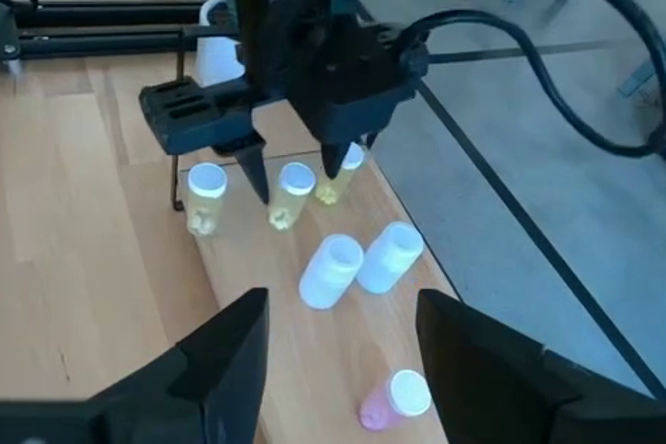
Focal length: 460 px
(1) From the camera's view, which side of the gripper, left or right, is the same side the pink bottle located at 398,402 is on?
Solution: right
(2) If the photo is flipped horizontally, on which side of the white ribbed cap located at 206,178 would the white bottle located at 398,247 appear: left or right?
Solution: left
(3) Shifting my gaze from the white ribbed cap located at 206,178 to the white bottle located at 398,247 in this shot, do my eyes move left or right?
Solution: right
